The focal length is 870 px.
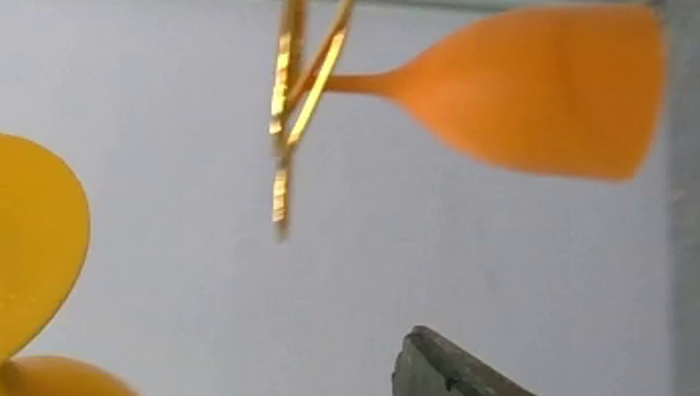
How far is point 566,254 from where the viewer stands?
3.066 ft

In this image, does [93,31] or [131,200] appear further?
[93,31]

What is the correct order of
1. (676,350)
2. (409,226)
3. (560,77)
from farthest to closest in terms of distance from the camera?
(409,226) → (676,350) → (560,77)

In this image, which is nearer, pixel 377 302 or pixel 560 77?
pixel 560 77

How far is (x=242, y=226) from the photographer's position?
0.92 meters

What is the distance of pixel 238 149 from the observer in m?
0.94

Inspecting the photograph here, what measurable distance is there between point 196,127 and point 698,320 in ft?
1.70

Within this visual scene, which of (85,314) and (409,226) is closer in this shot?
(85,314)

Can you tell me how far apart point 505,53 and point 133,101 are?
0.63 m

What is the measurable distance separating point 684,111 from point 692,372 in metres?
0.24

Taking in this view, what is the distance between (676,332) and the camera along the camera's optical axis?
810mm

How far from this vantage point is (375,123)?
96.9 centimetres

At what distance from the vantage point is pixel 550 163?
420 mm

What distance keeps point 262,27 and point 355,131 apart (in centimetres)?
16.5

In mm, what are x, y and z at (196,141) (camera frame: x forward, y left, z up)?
(944, 170, 62)

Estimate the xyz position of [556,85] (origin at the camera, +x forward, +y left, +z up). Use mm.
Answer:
(397, -86, 48)

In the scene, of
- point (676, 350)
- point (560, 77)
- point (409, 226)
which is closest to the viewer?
point (560, 77)

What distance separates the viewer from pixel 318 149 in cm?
95.2

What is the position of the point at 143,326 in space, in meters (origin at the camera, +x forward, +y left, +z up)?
(0.866, 0.212, -0.132)

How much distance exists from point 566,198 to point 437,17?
247mm

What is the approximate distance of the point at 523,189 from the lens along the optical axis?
37.59 inches

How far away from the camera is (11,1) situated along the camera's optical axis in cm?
98.8

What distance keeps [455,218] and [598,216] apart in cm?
14.4
